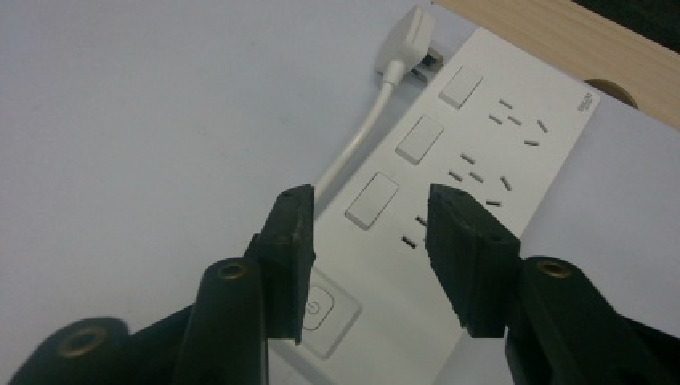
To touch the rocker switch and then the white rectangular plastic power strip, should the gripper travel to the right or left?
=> Right
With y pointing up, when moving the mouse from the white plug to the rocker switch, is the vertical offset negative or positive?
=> Negative
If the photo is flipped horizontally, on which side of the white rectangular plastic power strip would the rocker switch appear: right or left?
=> Right
